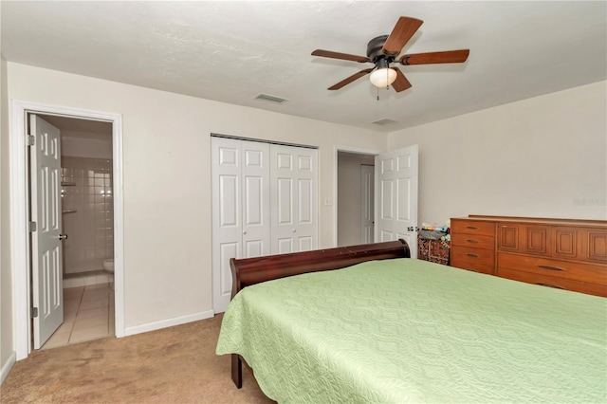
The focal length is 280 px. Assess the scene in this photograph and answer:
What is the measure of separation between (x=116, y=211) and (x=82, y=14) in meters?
1.64

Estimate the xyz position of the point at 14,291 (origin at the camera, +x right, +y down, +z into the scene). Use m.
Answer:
(-2.39, 0.74, 2.29)

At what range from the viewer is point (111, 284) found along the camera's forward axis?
4.34 meters

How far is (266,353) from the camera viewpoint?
149cm

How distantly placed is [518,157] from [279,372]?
134 inches

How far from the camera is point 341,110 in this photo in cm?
350

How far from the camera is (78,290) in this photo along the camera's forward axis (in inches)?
161

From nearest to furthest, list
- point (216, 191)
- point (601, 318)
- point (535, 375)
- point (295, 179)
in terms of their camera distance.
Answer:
point (535, 375)
point (601, 318)
point (216, 191)
point (295, 179)

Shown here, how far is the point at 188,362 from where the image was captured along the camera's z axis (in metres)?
2.26

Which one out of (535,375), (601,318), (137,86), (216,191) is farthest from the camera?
(216,191)

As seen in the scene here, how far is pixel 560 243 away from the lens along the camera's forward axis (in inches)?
96.9

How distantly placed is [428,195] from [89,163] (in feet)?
17.4

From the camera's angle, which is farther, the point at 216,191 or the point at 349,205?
the point at 349,205

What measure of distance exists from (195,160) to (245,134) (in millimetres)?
685

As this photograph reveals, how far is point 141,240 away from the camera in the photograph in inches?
110

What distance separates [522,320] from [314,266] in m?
1.36

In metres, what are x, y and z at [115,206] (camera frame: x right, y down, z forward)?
(-1.82, 0.04, 2.67)

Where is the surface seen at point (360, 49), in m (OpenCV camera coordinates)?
(0.43, -1.13, 2.06)

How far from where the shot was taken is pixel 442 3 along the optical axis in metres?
1.57

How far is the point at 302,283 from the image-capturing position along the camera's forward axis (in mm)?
1943

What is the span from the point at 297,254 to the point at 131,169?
1872 mm

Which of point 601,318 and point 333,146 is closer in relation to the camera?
point 601,318
